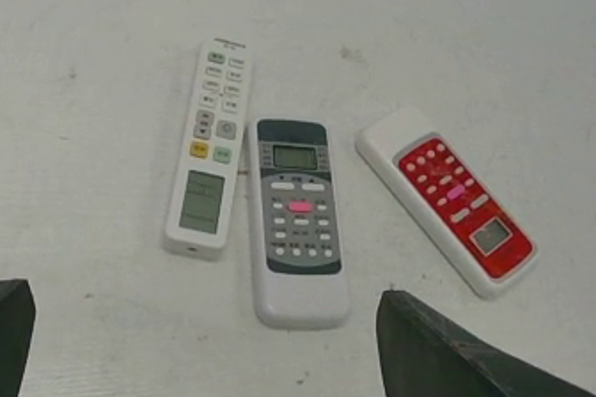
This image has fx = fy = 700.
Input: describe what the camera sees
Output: Three handheld remotes lie on a scuffed white surface, with dark gripper fingers at the bottom corners.
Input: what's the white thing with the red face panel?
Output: a remote control
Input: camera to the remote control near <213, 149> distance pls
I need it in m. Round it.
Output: 0.42 meters.
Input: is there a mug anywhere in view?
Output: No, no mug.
